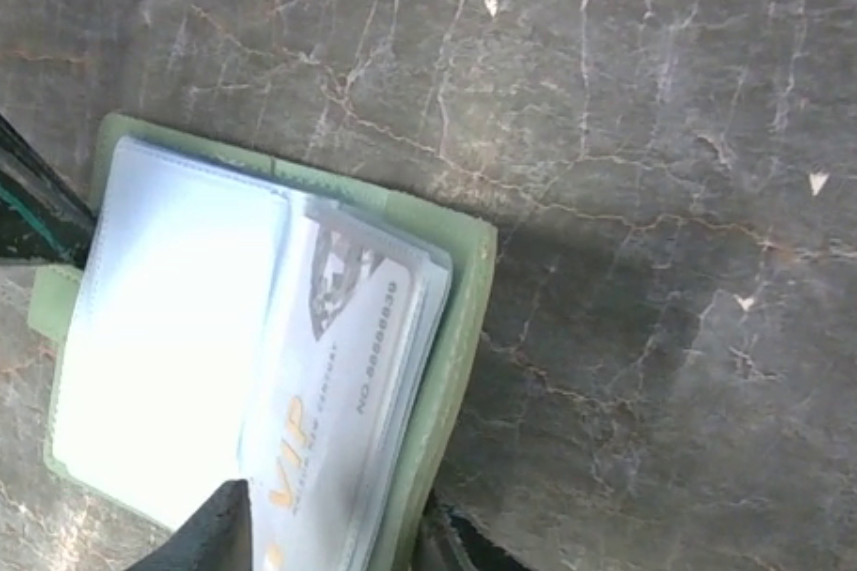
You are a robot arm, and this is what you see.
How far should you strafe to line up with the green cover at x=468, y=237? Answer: 2.5 centimeters to the right to line up with the green cover at x=468, y=237.
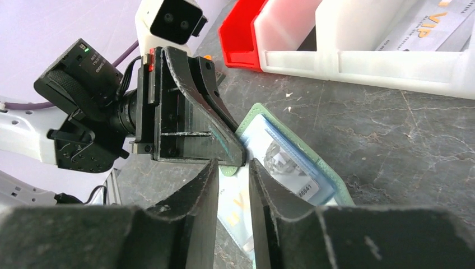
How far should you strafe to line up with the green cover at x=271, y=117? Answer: 2.6 centimeters to the right to line up with the green cover at x=271, y=117.
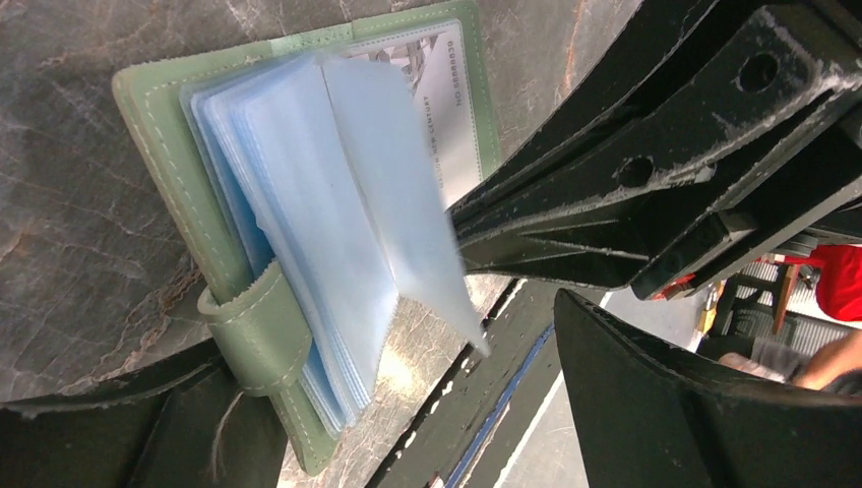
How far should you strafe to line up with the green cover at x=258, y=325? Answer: 3.3 centimeters to the left to line up with the green cover at x=258, y=325.
